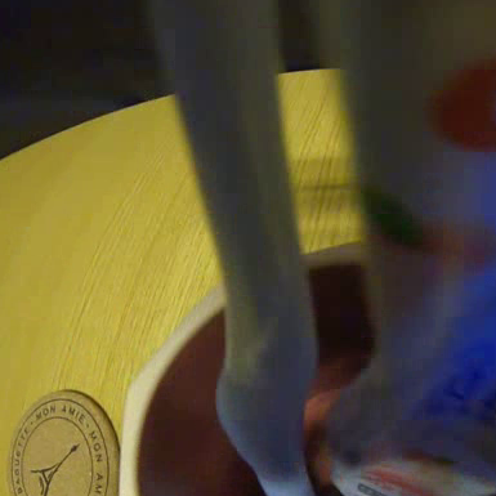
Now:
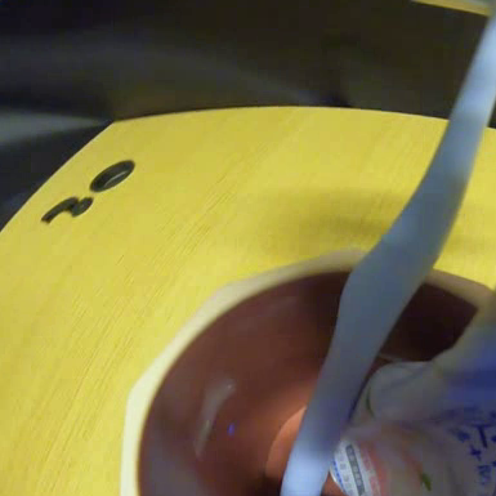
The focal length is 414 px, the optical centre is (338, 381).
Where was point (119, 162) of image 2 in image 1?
out of view
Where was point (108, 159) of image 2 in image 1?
out of view
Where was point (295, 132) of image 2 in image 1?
[94, 140]
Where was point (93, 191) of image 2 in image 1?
out of view
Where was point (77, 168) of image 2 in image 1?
out of view
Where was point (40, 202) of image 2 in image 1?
out of view
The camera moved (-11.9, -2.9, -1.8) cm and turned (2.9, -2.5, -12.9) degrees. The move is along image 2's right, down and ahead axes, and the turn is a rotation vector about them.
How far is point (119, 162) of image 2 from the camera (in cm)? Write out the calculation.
Same point in image 1: out of view, so can't triangulate
Depth ≈ 34.8 cm
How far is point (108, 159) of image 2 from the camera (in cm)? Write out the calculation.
Same point in image 1: out of view, so can't triangulate
Depth ≈ 35.7 cm
